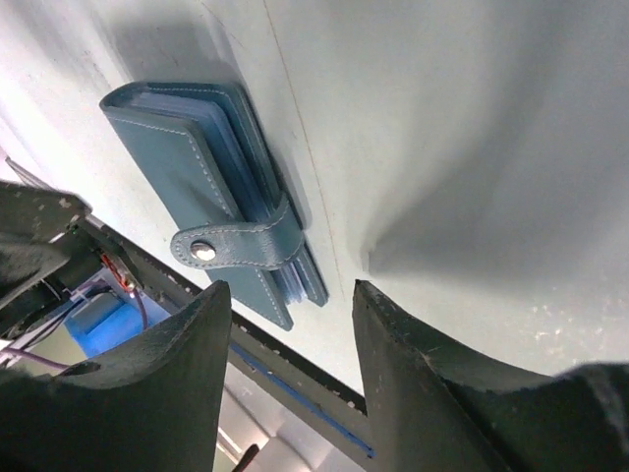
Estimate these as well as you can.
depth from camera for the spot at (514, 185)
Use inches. 3.6
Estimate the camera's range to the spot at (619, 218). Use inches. 3.2
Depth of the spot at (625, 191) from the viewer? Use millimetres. 77
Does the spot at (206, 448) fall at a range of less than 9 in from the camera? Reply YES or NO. YES.
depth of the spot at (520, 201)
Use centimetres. 9.2
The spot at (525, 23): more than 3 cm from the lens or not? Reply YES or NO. YES.
